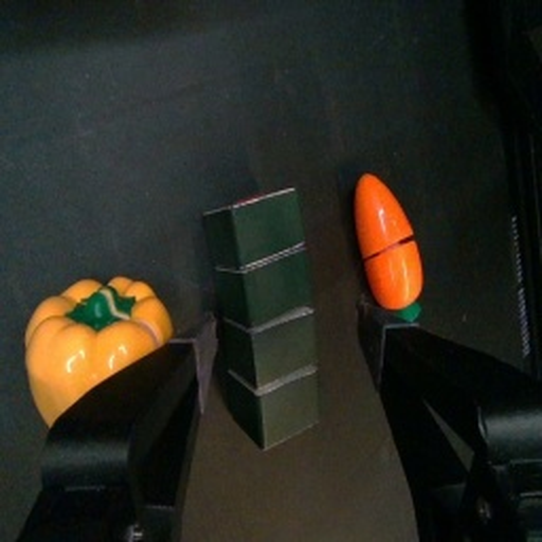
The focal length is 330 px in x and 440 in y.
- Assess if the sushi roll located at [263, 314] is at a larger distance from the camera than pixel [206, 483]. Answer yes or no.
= no
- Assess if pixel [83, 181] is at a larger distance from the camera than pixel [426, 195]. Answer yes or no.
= no
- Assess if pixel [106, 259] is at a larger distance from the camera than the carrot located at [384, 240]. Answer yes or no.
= no
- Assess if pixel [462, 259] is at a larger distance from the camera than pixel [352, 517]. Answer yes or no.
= yes
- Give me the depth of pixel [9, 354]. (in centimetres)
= 13.8
